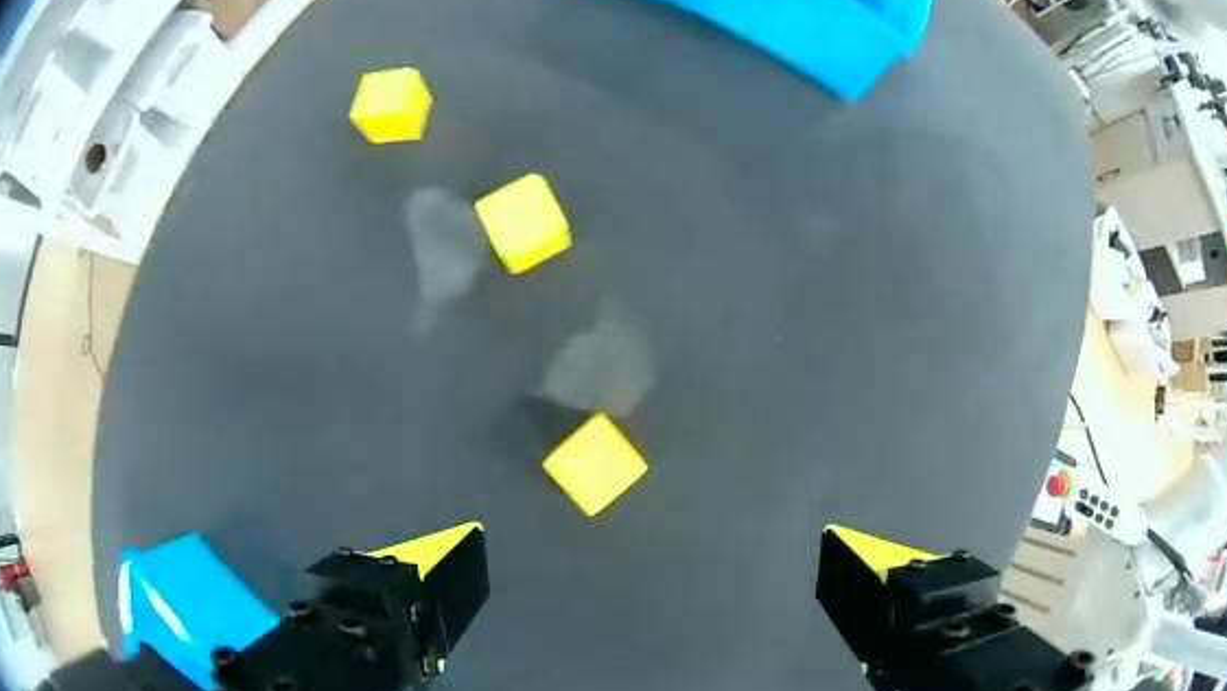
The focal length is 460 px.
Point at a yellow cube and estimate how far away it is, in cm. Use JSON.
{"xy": [593, 464], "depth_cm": 18.3}
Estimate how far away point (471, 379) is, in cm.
20.8
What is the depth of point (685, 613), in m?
0.214
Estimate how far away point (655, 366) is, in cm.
22.0
